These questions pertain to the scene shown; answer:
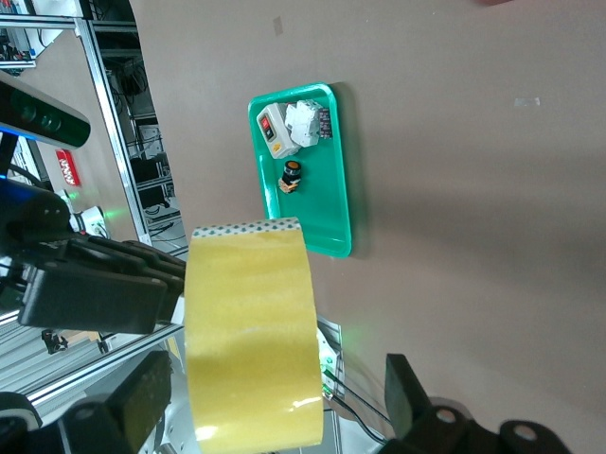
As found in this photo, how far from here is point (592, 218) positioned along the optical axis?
0.431 meters

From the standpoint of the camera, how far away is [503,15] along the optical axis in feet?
1.425

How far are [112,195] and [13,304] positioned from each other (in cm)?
207.7

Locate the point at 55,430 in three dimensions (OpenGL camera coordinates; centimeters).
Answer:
(-6.9, -5.6, -10.1)

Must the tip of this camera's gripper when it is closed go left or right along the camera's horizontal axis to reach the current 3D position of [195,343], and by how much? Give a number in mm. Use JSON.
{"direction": "left", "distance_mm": 30}

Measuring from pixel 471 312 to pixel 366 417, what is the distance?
1.503ft

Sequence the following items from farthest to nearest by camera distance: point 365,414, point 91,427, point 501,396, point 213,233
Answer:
point 365,414 > point 501,396 > point 213,233 > point 91,427

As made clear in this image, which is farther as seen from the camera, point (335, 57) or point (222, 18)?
point (222, 18)

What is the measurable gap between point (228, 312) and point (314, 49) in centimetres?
63.3

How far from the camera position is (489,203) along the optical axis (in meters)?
0.516

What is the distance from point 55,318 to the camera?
0.174 meters

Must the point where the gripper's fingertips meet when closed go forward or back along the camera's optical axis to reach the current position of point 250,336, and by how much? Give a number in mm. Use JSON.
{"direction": "back", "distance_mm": 25}

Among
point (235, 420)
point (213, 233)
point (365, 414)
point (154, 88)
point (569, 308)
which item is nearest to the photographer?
point (235, 420)

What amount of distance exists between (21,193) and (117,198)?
198.2 cm

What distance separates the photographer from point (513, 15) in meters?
0.426

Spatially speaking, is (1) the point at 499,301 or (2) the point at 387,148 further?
(2) the point at 387,148

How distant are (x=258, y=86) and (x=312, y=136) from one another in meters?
0.224

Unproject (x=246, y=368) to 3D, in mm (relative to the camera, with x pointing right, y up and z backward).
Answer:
(-22, -53, -137)

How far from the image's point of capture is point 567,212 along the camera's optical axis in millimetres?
448

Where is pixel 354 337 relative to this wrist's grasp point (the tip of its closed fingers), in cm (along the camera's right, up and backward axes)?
(12.3, -18.8, -67.0)

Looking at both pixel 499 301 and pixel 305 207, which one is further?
pixel 305 207

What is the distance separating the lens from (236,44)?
82.3 centimetres

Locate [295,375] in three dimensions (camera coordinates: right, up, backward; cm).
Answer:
(-0.4, -5.6, -13.8)

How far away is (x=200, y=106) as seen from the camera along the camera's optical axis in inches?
40.25

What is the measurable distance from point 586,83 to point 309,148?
0.456 meters

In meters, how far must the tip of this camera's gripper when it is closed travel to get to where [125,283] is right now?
0.091

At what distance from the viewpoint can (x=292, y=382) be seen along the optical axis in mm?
138
